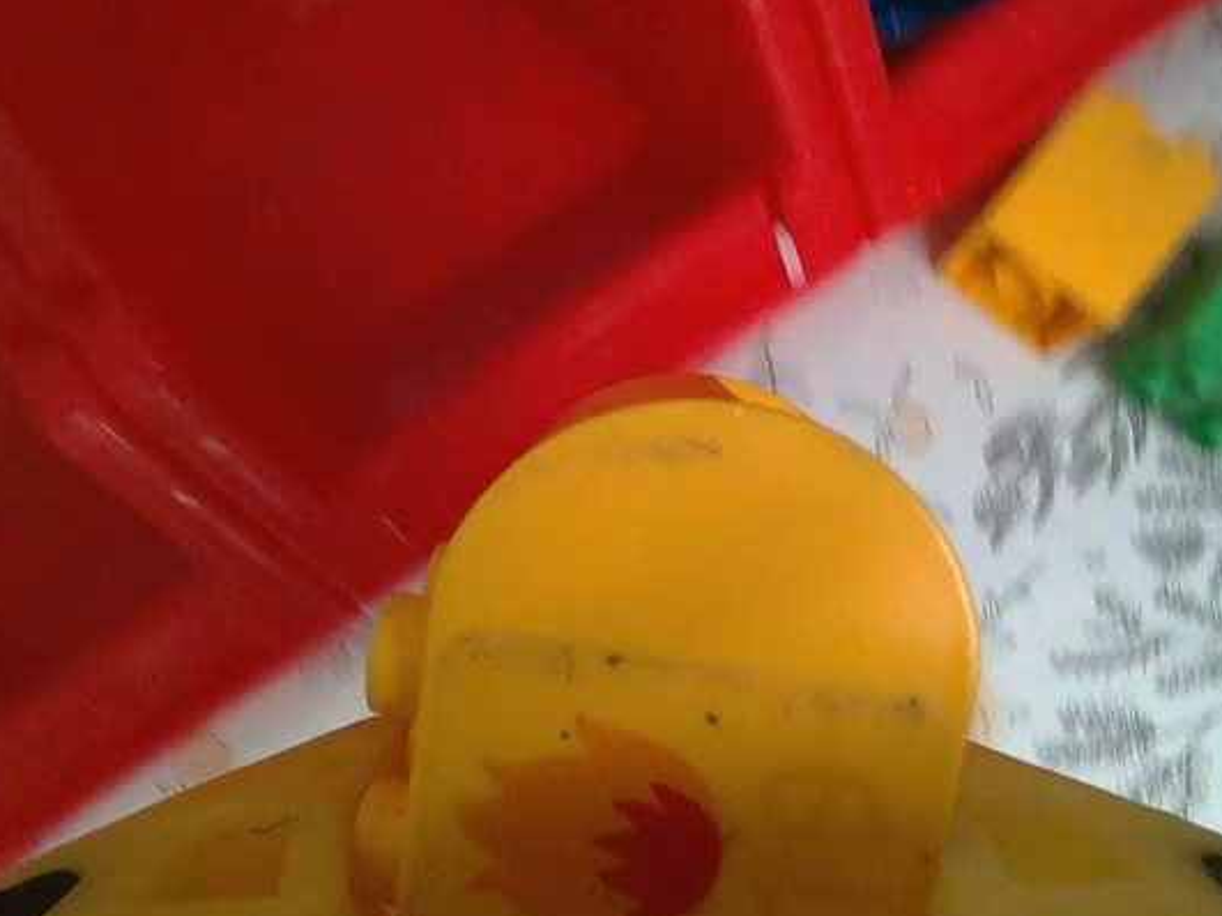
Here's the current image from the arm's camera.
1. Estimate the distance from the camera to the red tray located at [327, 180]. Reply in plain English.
Around 21.1 cm.
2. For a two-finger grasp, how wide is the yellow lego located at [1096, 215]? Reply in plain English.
Around 3.3 cm across.
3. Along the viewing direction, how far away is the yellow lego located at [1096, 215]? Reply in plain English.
Looks like 17.3 cm.
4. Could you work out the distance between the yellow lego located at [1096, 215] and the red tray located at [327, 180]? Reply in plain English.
I get 16.7 cm.
